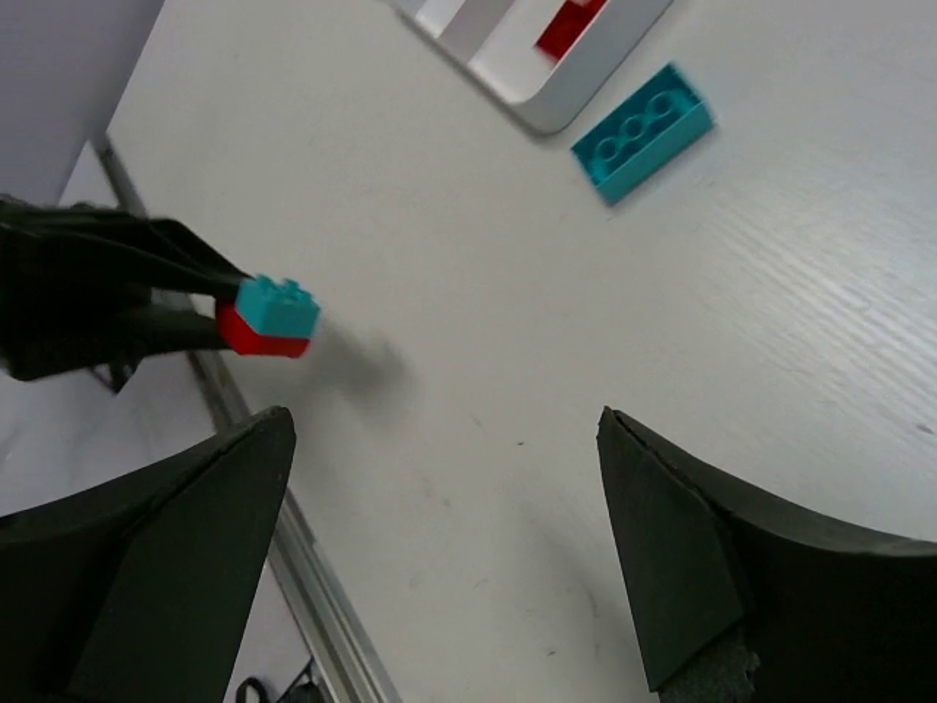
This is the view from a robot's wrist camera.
Looking at the picture, what's the actual width of the cyan lego at (x=665, y=116)?
(A) 3.8 cm (B) 7.4 cm (C) 14.5 cm
Answer:
A
